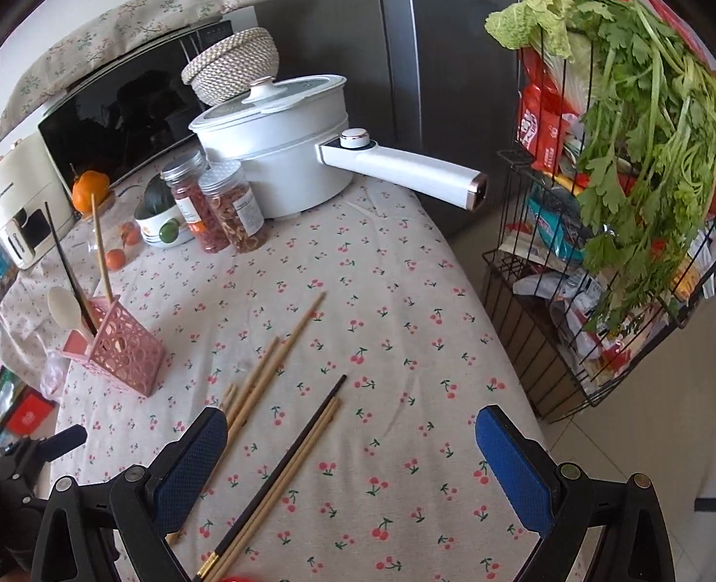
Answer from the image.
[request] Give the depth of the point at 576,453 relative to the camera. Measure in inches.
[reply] approximately 16.1 inches
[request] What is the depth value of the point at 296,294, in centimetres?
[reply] approximately 33.0 centimetres
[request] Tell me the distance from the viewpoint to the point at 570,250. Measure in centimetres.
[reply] approximately 28.6 centimetres
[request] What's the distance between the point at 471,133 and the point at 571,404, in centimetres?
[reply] approximately 58.1 centimetres
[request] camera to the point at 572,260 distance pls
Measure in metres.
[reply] approximately 0.292 metres
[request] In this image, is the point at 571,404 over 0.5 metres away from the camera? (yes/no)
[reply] no
